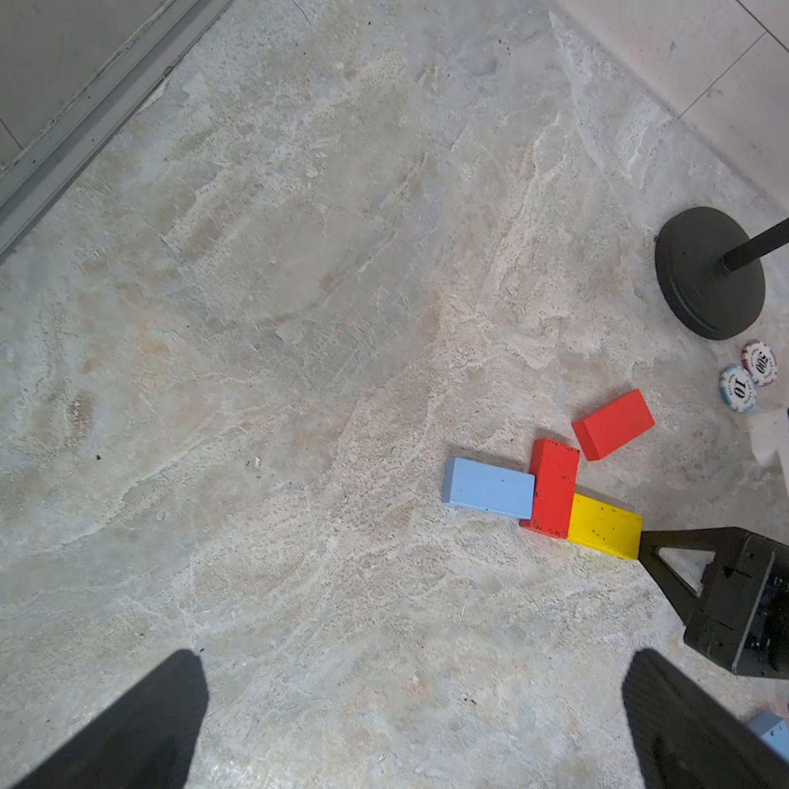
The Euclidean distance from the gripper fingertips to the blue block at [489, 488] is 19.5 centimeters.
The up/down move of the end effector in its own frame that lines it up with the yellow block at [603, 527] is 11.5 centimeters down.
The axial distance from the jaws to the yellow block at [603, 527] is 17.5 centimeters.
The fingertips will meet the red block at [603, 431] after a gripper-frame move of 13.3 centimeters right, 6.4 centimeters down and 21.1 centimeters forward.
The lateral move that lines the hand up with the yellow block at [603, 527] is 12.9 centimeters right.
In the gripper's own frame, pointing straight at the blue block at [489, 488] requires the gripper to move down.
